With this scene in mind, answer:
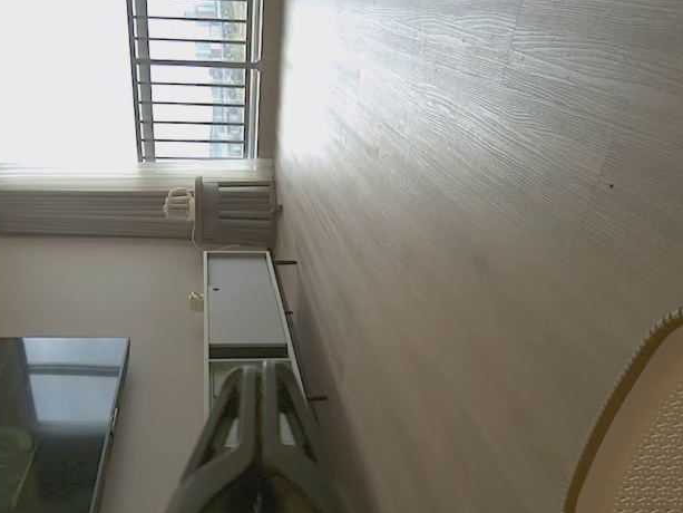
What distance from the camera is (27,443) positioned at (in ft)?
6.137

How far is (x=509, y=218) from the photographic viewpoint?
0.933 metres

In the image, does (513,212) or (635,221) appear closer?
(635,221)

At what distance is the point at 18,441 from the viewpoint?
1.877 metres

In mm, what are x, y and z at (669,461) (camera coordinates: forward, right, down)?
(503, 279, 176)

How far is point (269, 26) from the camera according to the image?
131.04 inches

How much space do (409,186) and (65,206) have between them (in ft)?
9.399

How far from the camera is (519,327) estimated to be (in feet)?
2.943

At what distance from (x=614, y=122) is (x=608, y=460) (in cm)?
40.4

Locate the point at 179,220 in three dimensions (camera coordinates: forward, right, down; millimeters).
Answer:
(3499, -1051, -240)

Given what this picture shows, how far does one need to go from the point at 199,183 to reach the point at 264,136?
605mm

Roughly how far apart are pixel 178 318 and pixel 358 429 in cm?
133.4

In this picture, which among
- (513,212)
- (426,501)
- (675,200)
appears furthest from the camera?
(426,501)

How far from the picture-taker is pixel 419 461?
127.0 centimetres

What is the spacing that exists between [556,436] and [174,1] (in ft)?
11.098

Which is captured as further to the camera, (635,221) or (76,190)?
(76,190)

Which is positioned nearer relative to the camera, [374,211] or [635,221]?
[635,221]

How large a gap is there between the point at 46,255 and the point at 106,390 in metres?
1.527

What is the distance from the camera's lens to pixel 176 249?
3.361 m

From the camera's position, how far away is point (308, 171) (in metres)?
2.490

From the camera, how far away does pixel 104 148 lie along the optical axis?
3.602 metres

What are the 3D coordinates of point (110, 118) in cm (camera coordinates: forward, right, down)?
(353.8, -153.3, -92.5)

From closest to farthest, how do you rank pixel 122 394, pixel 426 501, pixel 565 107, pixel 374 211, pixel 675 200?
pixel 675 200, pixel 565 107, pixel 426 501, pixel 374 211, pixel 122 394
